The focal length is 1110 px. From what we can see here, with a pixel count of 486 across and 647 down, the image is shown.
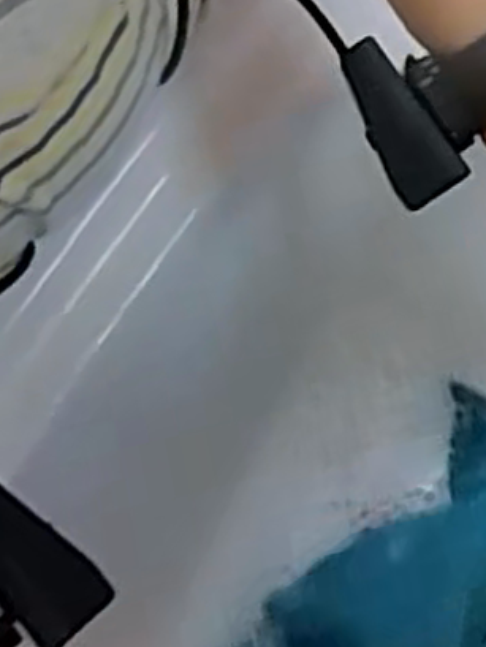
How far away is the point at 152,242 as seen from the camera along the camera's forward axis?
0.564 meters

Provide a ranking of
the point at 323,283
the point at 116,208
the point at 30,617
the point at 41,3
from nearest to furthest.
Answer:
the point at 41,3
the point at 30,617
the point at 116,208
the point at 323,283

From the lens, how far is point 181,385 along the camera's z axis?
0.607m

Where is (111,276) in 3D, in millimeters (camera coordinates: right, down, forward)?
(-65, -24, 555)

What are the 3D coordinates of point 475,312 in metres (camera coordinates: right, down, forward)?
(0.139, -0.007, 0.659)

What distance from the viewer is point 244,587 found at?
63.5 cm

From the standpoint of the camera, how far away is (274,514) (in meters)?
0.642

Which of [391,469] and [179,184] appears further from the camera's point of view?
[391,469]

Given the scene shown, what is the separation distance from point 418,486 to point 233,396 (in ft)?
0.417

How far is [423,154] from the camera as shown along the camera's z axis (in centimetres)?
44.0

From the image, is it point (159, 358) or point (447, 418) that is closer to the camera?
point (159, 358)

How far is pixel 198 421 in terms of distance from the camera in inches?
24.31

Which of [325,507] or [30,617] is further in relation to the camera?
[325,507]

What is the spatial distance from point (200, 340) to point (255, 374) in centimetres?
4.2

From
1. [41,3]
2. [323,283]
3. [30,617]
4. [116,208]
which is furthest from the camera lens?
[323,283]

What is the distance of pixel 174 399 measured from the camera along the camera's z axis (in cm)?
60.7

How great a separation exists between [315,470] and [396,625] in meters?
0.138

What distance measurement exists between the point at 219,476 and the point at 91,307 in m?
0.134

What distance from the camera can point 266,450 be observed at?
2.102ft

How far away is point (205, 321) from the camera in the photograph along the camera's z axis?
1.984ft

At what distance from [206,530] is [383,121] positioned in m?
0.275

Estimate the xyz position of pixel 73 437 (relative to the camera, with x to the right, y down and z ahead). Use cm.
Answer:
(-8.4, 5.6, 56.8)

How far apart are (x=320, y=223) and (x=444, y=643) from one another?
243 millimetres
